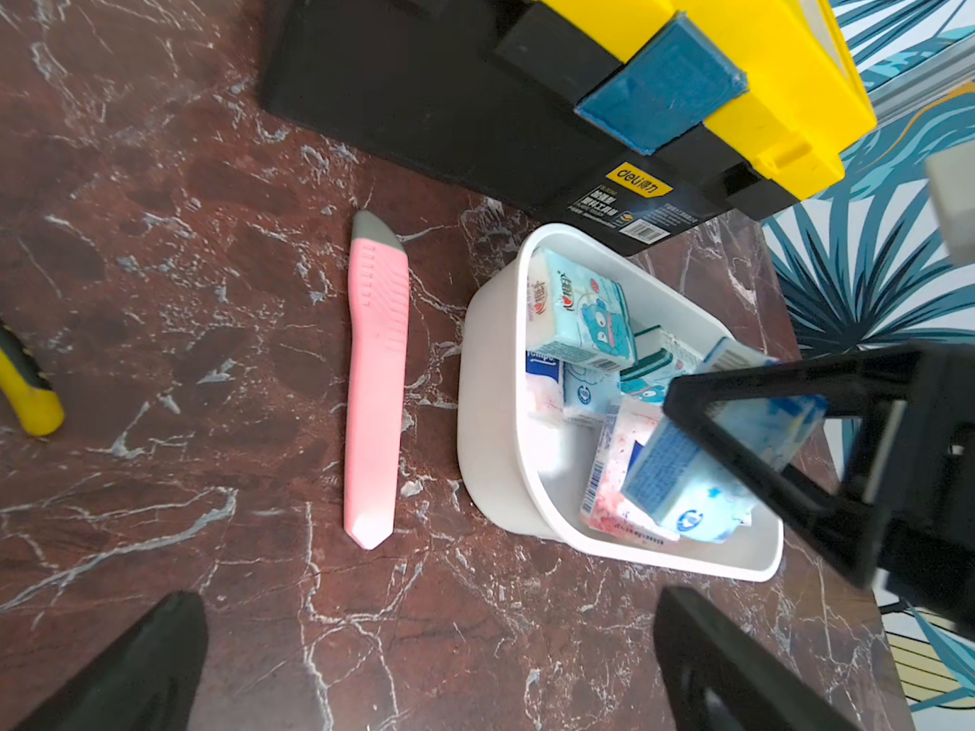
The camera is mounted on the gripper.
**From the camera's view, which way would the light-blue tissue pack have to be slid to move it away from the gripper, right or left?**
right

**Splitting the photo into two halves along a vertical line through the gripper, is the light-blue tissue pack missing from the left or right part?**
left

